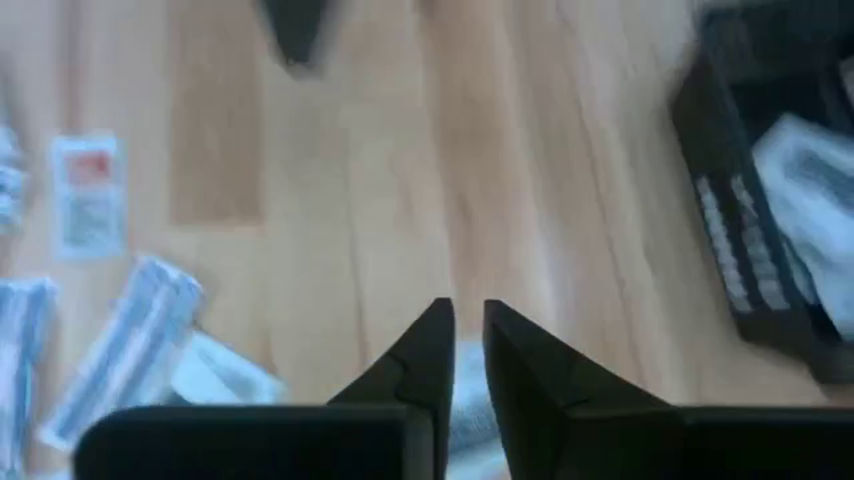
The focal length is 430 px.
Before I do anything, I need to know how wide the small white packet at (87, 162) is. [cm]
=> About 3.3cm
